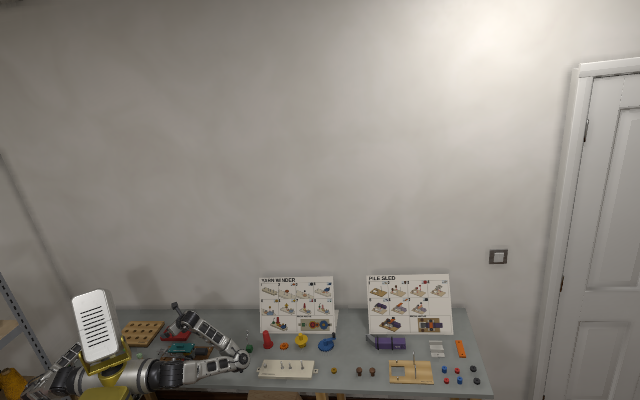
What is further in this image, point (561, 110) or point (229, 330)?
point (229, 330)

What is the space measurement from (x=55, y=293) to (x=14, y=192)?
68.0 centimetres

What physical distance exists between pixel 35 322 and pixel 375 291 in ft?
6.66

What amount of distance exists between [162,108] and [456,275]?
1732 mm

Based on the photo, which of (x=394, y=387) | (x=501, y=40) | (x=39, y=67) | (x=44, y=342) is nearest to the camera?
(x=501, y=40)

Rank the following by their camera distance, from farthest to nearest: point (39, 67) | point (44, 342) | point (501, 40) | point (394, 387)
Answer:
point (44, 342) > point (39, 67) > point (394, 387) > point (501, 40)

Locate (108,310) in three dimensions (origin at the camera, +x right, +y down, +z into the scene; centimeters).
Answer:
(-80.5, 42.0, 137.6)

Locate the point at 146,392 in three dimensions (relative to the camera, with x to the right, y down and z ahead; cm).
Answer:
(-66.1, 73.4, 137.8)

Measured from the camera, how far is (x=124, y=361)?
1391mm

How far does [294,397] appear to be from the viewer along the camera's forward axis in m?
2.03

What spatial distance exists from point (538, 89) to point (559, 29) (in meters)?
0.23

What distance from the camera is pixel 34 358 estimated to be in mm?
2149

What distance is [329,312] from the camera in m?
1.94

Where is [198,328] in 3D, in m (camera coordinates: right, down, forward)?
(-0.520, 0.550, 1.547)

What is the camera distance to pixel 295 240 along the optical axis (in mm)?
1977

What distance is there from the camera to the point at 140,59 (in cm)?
170.0

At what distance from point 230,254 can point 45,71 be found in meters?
1.30

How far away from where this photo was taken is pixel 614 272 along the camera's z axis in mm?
1677

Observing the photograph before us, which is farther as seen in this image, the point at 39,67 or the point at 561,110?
the point at 39,67

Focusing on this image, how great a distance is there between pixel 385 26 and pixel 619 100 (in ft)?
3.11

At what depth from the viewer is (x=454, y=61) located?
59.62 inches

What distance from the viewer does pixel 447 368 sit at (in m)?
1.65

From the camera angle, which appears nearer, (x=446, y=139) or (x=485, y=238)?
(x=446, y=139)
